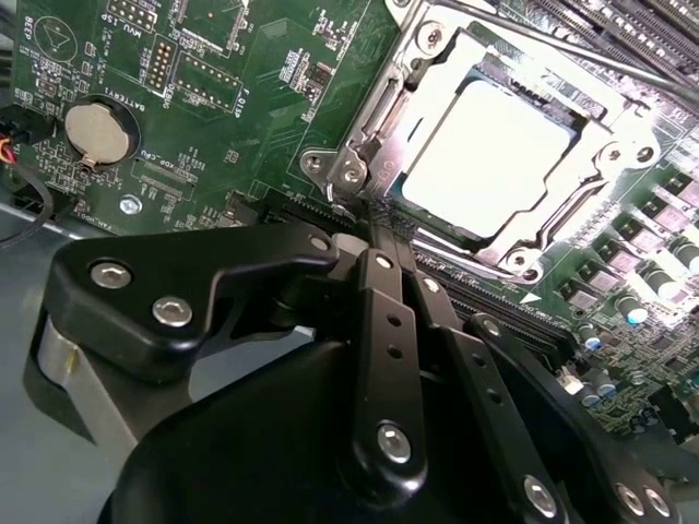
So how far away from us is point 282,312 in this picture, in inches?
roughly 4.3 in
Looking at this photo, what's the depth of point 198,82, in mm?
roughly 134 mm
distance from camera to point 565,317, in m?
roughly 0.181 m
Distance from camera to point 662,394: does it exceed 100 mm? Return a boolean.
true
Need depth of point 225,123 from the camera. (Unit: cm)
roughly 14.1 cm
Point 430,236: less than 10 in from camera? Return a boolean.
true
